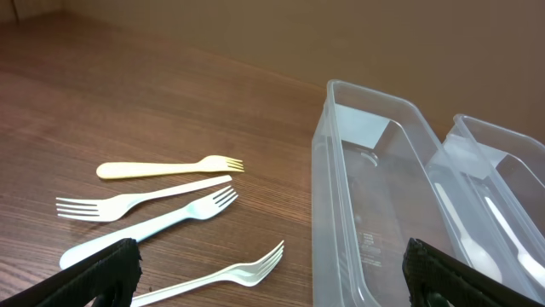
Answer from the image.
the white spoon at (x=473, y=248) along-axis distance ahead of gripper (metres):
0.121
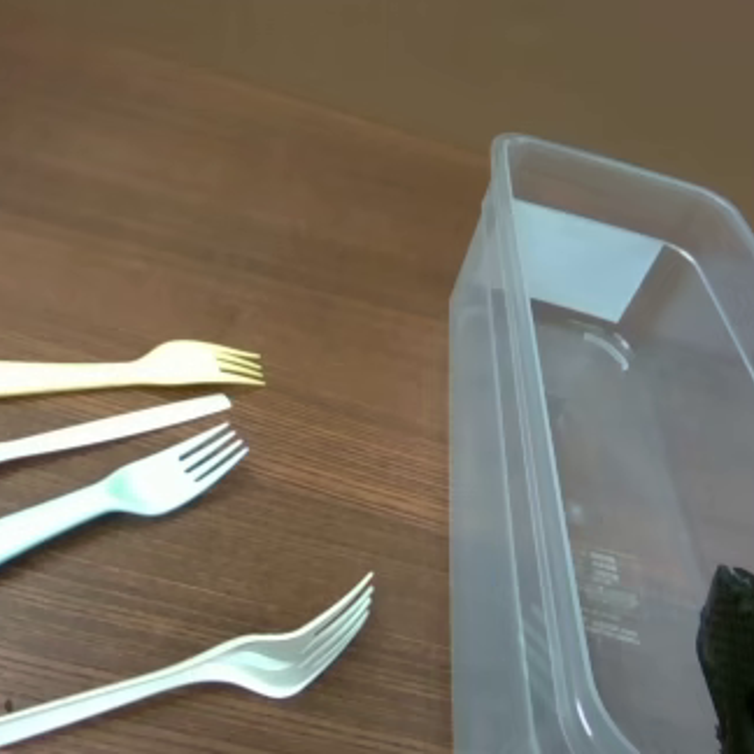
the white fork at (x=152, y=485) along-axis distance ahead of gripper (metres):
0.161
